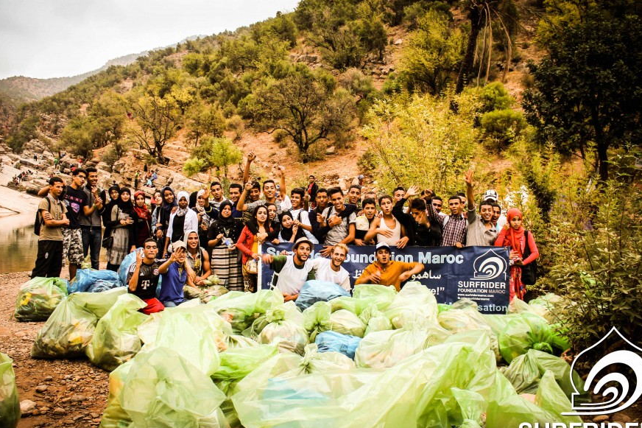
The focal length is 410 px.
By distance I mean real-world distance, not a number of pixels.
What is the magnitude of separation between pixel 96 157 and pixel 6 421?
46.8 meters

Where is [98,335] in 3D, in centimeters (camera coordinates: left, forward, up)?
(193, 343, -105)

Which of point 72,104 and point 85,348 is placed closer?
point 85,348

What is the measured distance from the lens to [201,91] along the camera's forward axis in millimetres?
44043

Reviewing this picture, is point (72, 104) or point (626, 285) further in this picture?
point (72, 104)

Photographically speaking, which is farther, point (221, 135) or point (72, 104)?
point (72, 104)

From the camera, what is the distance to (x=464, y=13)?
39.0m

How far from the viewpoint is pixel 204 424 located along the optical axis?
6.19 ft

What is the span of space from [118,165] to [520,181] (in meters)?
35.1

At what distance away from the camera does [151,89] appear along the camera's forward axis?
4319 cm

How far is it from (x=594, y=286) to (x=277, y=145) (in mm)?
30919

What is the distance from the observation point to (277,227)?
18.5 feet

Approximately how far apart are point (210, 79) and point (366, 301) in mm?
47672

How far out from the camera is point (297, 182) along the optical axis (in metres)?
22.1

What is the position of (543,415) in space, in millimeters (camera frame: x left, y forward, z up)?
(-1103, 2059, -1003)

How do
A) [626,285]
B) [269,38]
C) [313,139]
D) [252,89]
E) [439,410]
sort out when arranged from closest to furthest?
[439,410], [626,285], [313,139], [252,89], [269,38]

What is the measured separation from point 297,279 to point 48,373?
2.57 m

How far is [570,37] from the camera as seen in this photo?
15.4 meters

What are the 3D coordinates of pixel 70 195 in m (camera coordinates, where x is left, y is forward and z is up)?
(3.74, 5.92, 0.27)

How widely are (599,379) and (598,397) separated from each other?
137 millimetres

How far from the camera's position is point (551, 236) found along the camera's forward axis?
6.49 meters

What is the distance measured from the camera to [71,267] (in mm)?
5912

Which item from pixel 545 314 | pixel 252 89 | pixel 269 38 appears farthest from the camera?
pixel 269 38
